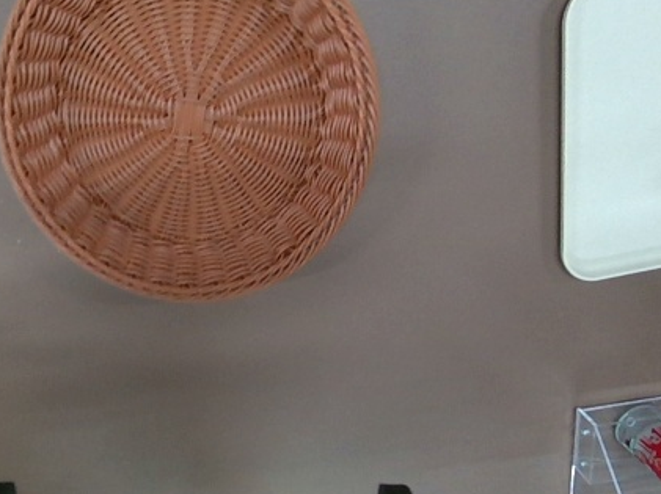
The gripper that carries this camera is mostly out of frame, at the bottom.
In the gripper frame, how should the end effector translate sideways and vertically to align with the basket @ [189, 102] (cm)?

Shift 3.3 cm left and 15.4 cm up.

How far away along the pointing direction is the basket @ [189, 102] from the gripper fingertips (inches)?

14.3 in from the fingertips.

